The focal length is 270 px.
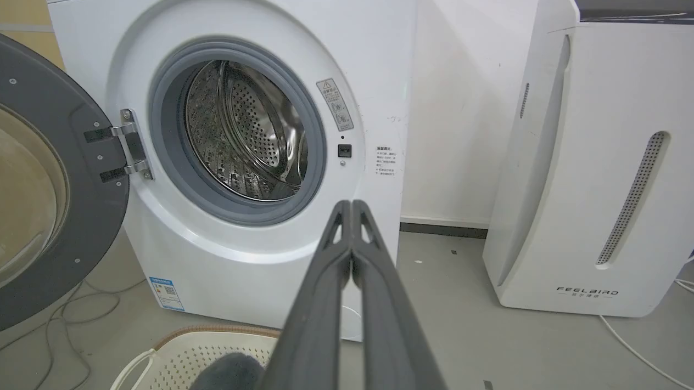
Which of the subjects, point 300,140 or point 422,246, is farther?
point 422,246

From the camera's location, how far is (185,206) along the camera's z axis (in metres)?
0.555

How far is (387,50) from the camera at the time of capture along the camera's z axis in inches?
13.85

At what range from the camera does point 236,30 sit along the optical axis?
1.280 ft

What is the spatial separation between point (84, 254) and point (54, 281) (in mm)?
60

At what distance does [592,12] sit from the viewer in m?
0.419

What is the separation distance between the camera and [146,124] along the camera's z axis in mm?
490

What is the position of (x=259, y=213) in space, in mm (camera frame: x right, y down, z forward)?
(-174, 36, 538)

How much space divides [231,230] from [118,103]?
309 millimetres

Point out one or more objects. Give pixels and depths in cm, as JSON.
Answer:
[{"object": "door", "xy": [46, 184], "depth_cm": 39.5}]

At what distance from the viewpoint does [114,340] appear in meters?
0.657

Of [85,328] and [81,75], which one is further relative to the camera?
[85,328]

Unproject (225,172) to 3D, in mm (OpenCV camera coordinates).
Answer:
(-352, -65, 786)

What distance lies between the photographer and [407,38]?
341 millimetres

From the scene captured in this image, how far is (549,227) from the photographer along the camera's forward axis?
580 millimetres

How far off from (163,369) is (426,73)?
95.8 centimetres

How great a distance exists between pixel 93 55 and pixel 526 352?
1.053m

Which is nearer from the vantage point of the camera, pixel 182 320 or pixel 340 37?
pixel 340 37
